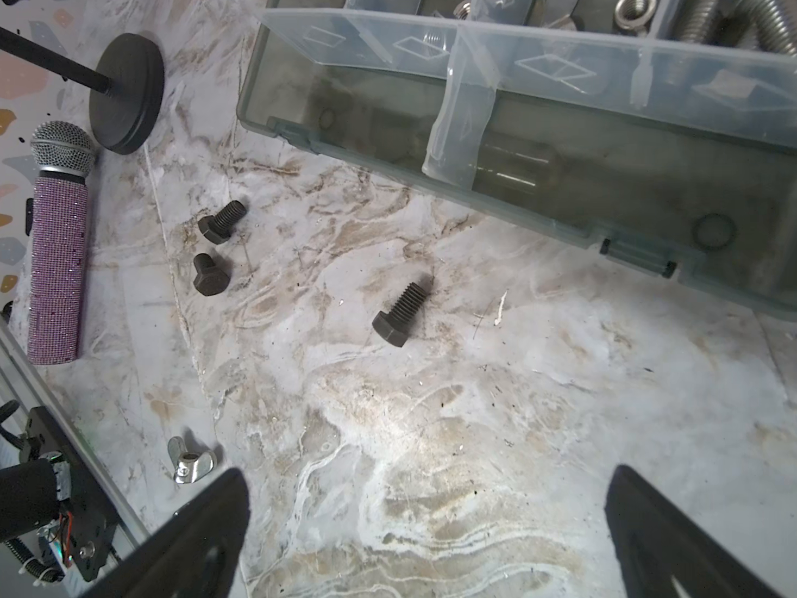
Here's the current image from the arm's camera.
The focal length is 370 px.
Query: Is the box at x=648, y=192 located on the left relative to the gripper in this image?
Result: no
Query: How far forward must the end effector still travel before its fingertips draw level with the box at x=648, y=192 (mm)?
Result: 110
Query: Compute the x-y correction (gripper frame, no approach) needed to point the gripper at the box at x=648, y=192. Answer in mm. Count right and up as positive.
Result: [103, 45]
